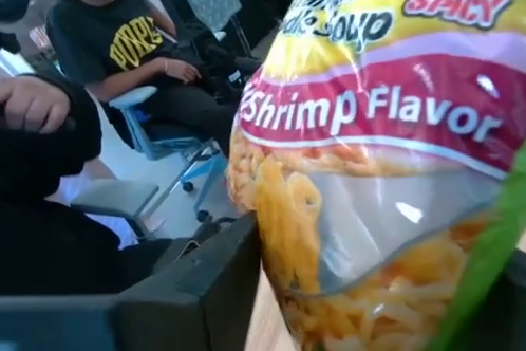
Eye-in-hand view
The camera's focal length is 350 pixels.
How much should the end effector move right or left, up or down, and forward or back to get to the green-edged shrimp packet seen at <384, 117> (mm)?
=> Right by 8 millimeters, up by 40 millimeters, back by 22 millimeters.
